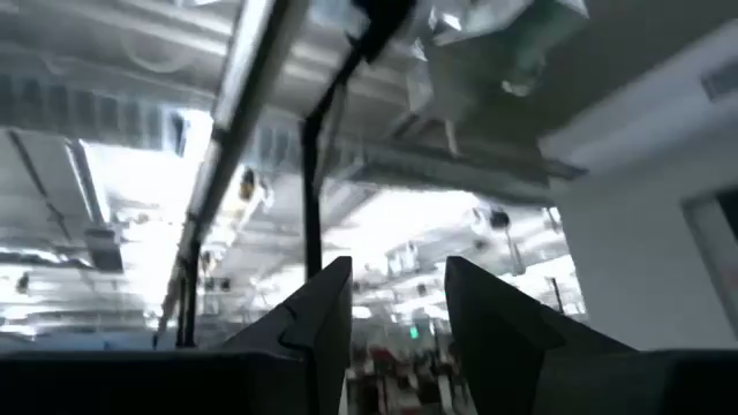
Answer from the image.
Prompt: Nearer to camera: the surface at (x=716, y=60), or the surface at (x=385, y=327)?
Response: The surface at (x=716, y=60), I think.

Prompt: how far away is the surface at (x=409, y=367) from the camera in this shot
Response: Somewhere near 16.5 ft.

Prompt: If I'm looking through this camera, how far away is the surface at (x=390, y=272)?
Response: I'd estimate 17.0 ft.

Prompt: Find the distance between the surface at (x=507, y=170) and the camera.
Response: It's roughly 11.5 ft from the lens.

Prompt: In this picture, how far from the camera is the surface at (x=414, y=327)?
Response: Roughly 16.9 ft from the viewpoint.

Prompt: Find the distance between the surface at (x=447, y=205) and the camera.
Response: Depth: 13.8 ft.

